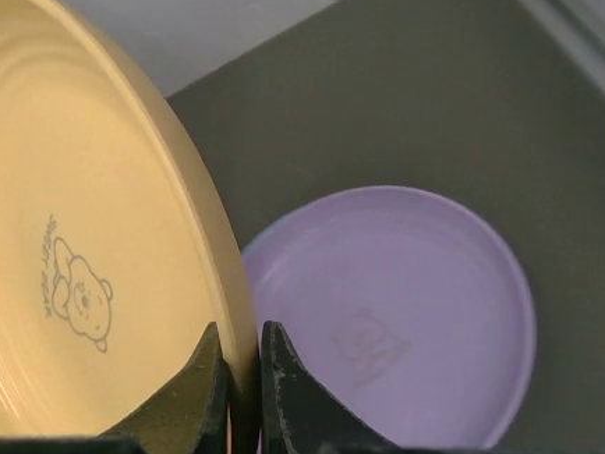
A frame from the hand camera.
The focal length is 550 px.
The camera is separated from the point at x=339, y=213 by 37.4 cm.
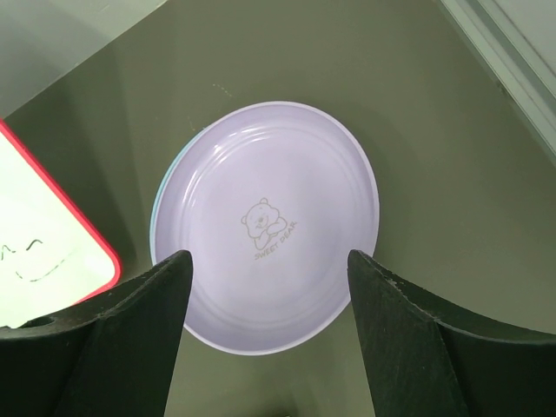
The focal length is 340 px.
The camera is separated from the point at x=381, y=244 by 26.1 cm.
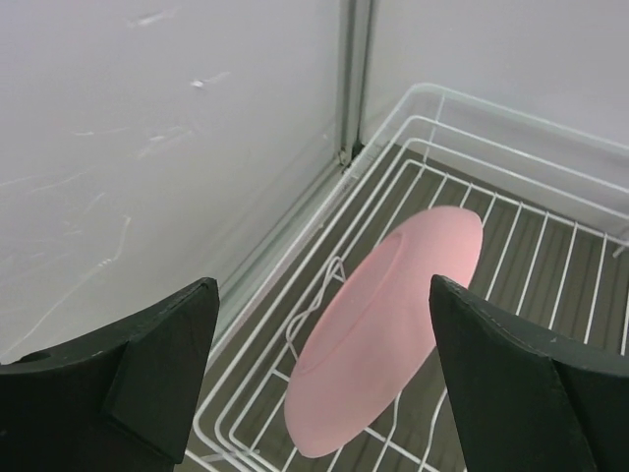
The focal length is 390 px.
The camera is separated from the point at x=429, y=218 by 24.2 cm.
